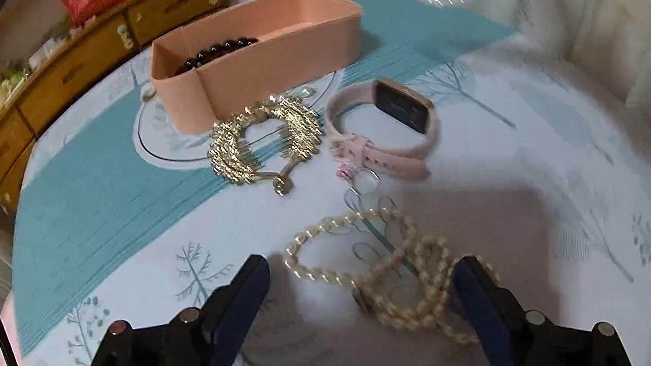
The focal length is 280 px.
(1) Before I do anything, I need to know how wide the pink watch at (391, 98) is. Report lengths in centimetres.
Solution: ~7 centimetres.
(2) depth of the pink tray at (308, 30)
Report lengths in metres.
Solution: ~0.17 metres.
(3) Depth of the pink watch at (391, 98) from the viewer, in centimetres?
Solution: ~17 centimetres.
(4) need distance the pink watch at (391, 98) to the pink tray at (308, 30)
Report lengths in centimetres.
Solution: ~8 centimetres.
